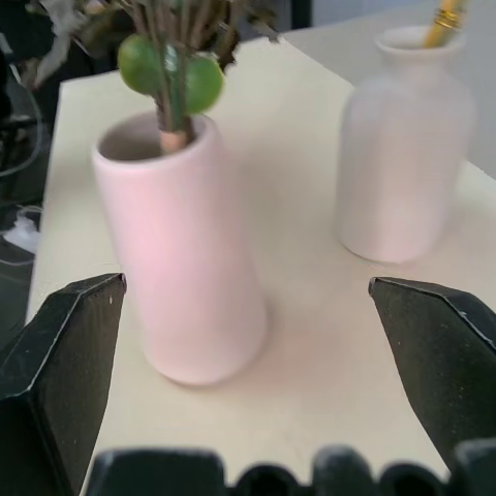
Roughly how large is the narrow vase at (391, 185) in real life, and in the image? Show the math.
Actual size: about 13.3 cm
Edge pixels: (373, 259), (426, 49)
Apparent size = sqrt((426 - 373)^2 + (259 - 49)^2) = 217 px
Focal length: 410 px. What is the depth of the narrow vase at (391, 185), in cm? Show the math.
Depth = focal length * actual size / apparent size = 410 * 13.3 / 217 = 25.1 cm
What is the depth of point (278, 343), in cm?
24.3
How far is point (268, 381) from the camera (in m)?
0.226
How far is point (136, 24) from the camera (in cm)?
15.8
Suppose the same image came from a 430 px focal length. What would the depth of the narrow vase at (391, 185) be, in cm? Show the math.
Depth = focal length * actual size / apparent size = 430 * 13.3 / 217 = 26.4 cm
